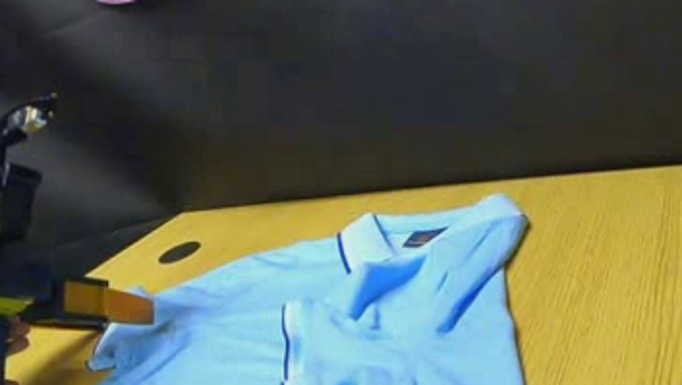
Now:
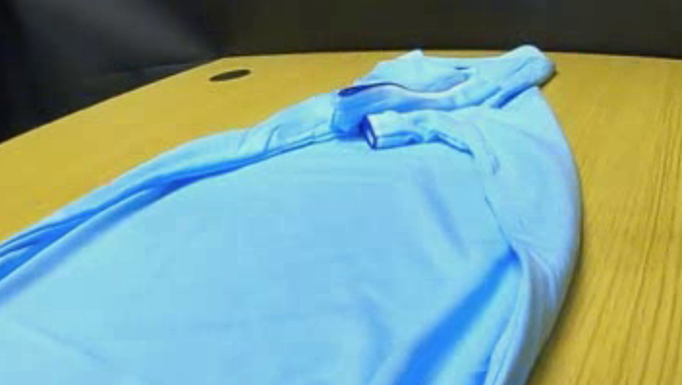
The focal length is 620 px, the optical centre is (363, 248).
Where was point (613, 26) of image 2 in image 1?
[593, 135]
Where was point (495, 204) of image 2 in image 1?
out of view
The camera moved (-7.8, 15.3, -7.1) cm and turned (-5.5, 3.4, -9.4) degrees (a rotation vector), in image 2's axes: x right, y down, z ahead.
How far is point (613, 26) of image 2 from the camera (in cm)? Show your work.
Match in image 1: (593, 135)
Lens distortion: too large to triangulate
Estimated depth: about 65.1 cm
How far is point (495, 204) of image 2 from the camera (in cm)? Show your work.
Match in image 1: out of view, so can't triangulate
Estimated depth: about 32.0 cm
